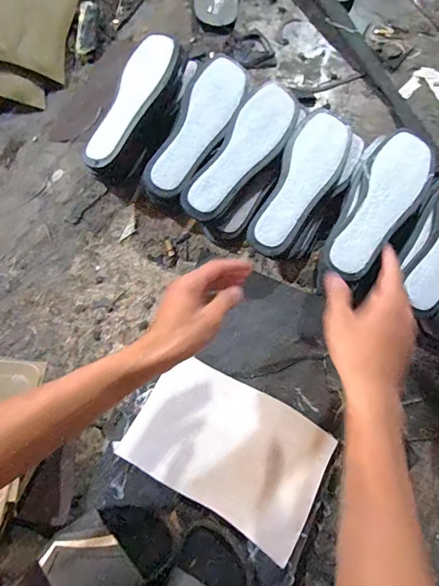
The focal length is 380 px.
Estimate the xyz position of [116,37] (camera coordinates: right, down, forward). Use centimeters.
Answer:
(-20.2, -50.1, 75.6)

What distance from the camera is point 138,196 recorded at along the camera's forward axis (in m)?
0.63

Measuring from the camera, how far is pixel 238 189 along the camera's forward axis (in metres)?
0.57

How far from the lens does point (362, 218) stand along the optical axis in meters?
0.52

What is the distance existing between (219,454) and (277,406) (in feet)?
0.34

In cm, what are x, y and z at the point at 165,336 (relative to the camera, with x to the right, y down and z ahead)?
(-5.2, 4.2, 37.1)

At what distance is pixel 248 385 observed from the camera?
0.55 m

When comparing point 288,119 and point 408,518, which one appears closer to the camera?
point 408,518

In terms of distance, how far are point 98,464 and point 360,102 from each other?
715 mm

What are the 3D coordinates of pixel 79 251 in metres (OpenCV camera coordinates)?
(-0.222, -0.066, 0.610)

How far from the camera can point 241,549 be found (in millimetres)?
493

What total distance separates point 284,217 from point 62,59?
551 millimetres

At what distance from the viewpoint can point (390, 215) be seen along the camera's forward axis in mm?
513

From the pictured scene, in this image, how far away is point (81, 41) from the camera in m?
0.75

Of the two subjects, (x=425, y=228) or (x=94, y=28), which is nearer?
(x=425, y=228)

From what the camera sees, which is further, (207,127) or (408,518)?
(207,127)

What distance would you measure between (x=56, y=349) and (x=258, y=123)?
1.490ft

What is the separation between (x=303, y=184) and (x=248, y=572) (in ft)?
1.71

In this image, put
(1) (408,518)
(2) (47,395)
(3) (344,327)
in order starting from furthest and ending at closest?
(3) (344,327)
(2) (47,395)
(1) (408,518)

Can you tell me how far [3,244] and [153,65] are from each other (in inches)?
14.48

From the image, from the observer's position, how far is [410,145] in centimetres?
53.6

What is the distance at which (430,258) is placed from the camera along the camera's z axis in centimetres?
50.4

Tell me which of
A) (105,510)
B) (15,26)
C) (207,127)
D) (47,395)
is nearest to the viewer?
(47,395)
